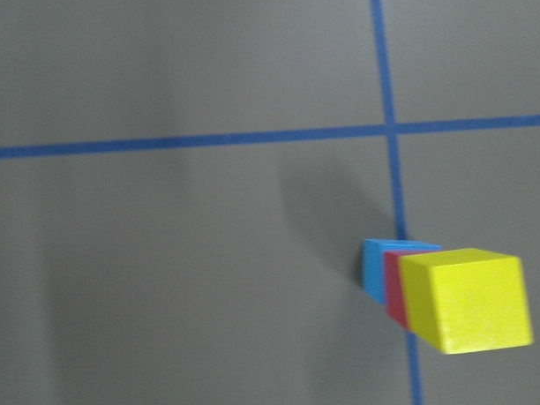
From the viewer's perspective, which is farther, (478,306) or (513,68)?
(513,68)

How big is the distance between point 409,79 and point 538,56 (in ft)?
0.411

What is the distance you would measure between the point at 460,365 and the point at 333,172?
8.43 inches

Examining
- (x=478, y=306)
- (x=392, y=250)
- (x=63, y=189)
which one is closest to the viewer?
(x=478, y=306)

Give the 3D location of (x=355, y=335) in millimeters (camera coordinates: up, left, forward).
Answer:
(-122, -78, 376)

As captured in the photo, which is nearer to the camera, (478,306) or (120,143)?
(478,306)

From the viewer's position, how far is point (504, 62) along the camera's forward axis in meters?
0.384

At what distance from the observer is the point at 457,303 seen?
0.252 meters

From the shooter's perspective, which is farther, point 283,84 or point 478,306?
point 283,84

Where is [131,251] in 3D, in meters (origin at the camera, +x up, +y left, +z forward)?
(-0.045, 0.125, 0.370)

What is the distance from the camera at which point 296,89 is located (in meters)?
0.377

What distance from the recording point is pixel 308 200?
37.6cm

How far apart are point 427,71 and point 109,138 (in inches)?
11.76

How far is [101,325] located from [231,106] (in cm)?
23.1

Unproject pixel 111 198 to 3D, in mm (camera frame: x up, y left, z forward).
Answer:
(4, 144, 370)

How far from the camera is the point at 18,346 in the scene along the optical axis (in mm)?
367

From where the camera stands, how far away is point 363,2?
1.246ft

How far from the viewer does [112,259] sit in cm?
37.0

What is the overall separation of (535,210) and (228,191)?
286 millimetres

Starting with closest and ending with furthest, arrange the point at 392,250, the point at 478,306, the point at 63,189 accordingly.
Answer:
1. the point at 478,306
2. the point at 392,250
3. the point at 63,189

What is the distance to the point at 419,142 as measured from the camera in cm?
38.1

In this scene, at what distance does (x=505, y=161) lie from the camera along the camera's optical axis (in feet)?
1.257

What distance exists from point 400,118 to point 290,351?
0.776 feet
